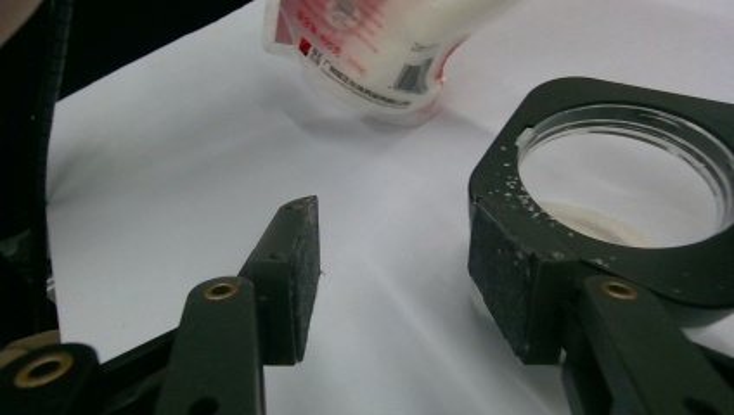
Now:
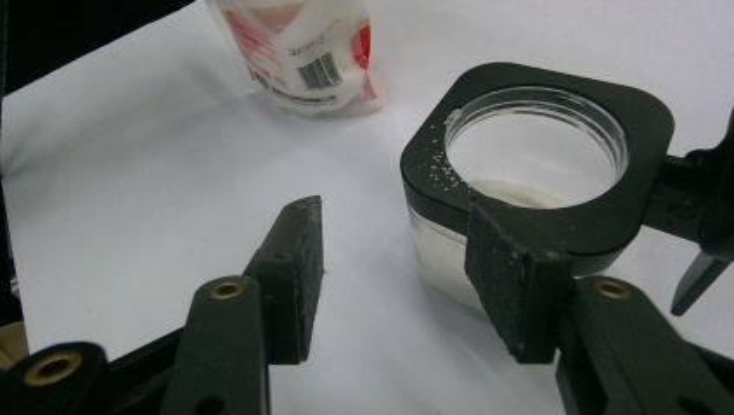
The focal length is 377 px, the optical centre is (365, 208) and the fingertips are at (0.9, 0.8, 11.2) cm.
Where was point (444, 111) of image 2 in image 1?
[515, 130]
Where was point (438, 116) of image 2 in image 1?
[510, 136]
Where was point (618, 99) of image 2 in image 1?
[726, 120]
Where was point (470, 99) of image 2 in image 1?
[543, 117]
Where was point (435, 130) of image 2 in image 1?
[506, 152]
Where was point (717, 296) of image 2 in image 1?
out of view
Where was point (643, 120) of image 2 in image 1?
out of view
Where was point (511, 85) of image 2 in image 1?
[591, 102]
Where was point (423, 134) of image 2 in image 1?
[492, 155]
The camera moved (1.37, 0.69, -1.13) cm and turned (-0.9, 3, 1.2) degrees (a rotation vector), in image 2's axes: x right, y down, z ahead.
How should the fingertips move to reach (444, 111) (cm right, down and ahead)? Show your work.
In image 1: (515, 130)
Lens distortion: small
Corrected for the turn = (515, 130) rotated by (0.9, -3, -1.2) degrees = (491, 122)
Disparity in x = 491 - 444 = 47 px
Pixels from centre = 491 - 365 = 126 px
Depth = (focal length * move right - pixels from centre * move ahead) / disparity = (377 * 1.37 - 126 * (-1.13)) / 47 = (516.49 - (-142.38)) / 47 = 658.87 / 47 = 14.0 cm
Right of the camera = (x - centre x) * depth / focal length = (444 - 365) * 14.0 / 377 = 2.9 cm
Down from the camera = (y - centre y) * depth / focal length = (111 - 208) * 14.0 / 377 = -3.6 cm
From the fingertips = (right, down, depth) - fingertips = (2.9, -3.6, 14.0) - (0.9, 0.8, 11.2) = (2.0, -4.4, 2.8) cm
Between the fingers? no
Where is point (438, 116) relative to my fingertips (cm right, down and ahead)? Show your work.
In image 1: (510, 136)
Lens distortion: small
Corrected for the turn = (510, 136) rotated by (0.9, -3, -1.2) degrees = (487, 128)
Disparity in x = 487 - 438 = 49 px
Pixels from centre = 487 - 365 = 122 px
Depth = (focal length * move right - pixels from centre * move ahead) / disparity = (377 * 1.37 - 122 * (-1.13)) / 49 = (516.49 - (-137.86)) / 49 = 654.35 / 49 = 13.4 cm
Right of the camera = (x - centre x) * depth / focal length = (438 - 365) * 13.4 / 377 = 2.6 cm
Down from the camera = (y - centre y) * depth / focal length = (116 - 208) * 13.4 / 377 = -3.3 cm
From the fingertips = (right, down, depth) - fingertips = (2.6, -3.3, 13.4) - (0.9, 0.8, 11.2) = (1.7, -4.1, 2.2) cm
Between the fingers? no
